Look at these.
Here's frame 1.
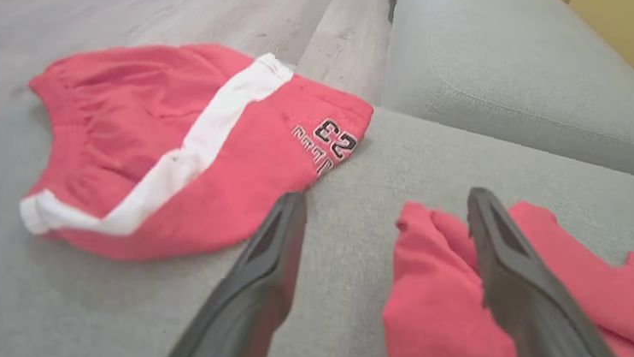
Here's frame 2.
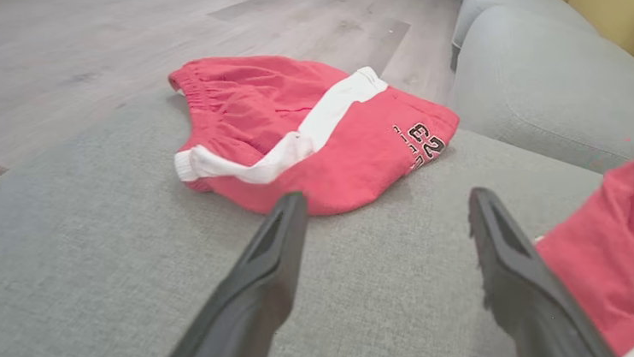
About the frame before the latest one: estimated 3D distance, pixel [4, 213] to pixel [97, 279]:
8 cm
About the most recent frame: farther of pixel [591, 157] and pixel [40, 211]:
pixel [591, 157]
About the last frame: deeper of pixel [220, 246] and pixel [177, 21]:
pixel [177, 21]
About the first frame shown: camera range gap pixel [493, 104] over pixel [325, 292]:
36 cm
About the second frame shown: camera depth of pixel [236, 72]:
43 cm
